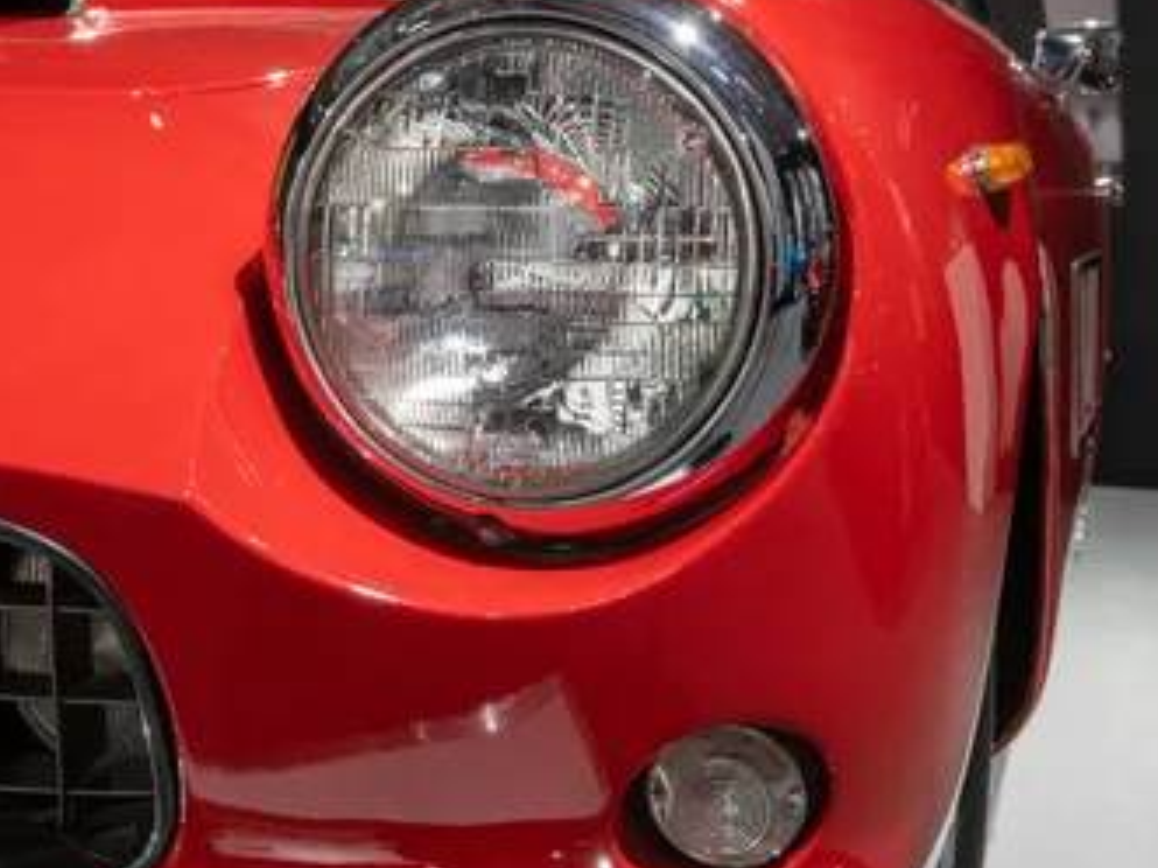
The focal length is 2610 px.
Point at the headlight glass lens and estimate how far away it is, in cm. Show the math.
Pixel: (526, 264)
Edge pixels: (456, 36), (596, 495)
Span in the image = √((596 - 456)² + (495 - 36)²) = 480 px
True span ≈ 17.4 cm
Depth = focal length · true span / span in the image = 2610 · 17.4 / 480 = 94.6 cm
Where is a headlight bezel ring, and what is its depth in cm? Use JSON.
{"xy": [757, 169], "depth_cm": 93.2}
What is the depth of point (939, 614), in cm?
95.0
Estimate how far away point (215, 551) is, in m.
0.92
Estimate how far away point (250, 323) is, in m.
0.98
